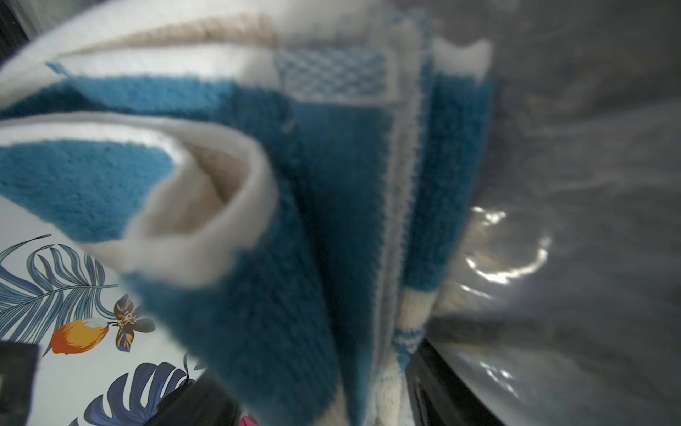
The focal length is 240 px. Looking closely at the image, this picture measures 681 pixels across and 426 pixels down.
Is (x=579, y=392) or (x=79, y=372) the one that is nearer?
(x=579, y=392)

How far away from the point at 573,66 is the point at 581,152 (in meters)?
0.01

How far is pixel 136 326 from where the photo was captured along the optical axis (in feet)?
1.89

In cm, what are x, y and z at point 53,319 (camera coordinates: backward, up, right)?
(-50.3, -21.4, -59.5)

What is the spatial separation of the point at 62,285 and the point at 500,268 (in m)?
0.79

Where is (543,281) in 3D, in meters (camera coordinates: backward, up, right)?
(-0.054, -0.015, 0.048)

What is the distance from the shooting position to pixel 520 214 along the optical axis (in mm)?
51

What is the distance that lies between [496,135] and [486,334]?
6.1 centimetres

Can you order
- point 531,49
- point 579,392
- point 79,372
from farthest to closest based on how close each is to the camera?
point 79,372
point 579,392
point 531,49

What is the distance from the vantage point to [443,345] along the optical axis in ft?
0.29

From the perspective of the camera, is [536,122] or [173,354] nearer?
[536,122]

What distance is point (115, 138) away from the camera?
0.06 m

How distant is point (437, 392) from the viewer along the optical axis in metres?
0.07

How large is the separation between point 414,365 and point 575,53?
0.275 feet

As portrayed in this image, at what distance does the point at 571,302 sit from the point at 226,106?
0.278 ft

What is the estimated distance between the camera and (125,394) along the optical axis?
54.0cm

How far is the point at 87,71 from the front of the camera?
0.06 metres

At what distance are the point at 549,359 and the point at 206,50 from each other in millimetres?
107

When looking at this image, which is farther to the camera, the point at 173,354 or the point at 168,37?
the point at 173,354

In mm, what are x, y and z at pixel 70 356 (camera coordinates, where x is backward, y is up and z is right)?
(-506, -288, -562)

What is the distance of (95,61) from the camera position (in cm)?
6.2

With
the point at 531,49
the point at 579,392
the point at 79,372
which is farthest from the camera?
the point at 79,372

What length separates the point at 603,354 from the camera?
0.174ft
